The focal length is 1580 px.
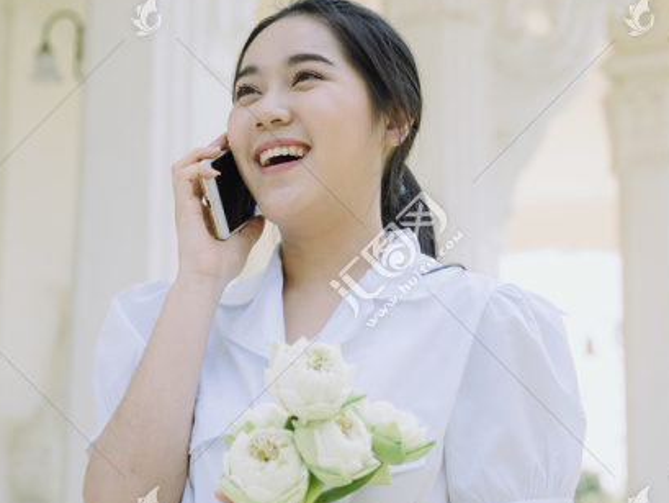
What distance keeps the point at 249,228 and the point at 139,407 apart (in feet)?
1.12

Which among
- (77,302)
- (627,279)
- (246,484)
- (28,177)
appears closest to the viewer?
(246,484)

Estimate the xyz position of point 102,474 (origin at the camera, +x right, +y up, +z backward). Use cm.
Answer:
(-28, -27, -191)

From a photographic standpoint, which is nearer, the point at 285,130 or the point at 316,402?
the point at 316,402

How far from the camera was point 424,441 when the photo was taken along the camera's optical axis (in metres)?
1.60

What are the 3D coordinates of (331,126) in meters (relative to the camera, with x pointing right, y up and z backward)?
(0.00, 0.16, -2.00)

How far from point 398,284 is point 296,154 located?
21 centimetres

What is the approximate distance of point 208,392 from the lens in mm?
1978

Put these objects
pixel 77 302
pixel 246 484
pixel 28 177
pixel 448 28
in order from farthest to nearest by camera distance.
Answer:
pixel 28 177 → pixel 448 28 → pixel 77 302 → pixel 246 484

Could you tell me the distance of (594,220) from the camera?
42.3ft

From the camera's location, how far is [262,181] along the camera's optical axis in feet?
6.62

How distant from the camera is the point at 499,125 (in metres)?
5.27

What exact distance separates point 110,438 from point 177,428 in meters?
0.08

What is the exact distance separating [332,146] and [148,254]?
1.35 metres

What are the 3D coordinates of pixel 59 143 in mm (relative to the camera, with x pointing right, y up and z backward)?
(-1091, 429, -6311)

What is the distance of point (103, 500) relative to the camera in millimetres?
1902

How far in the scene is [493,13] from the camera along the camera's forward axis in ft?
17.7

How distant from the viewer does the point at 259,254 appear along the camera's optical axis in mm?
5428

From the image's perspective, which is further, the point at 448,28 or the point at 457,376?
the point at 448,28

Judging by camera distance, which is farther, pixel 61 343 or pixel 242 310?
pixel 61 343

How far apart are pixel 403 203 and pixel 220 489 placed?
784 mm

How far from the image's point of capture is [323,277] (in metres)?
2.09

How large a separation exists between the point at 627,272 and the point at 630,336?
31cm
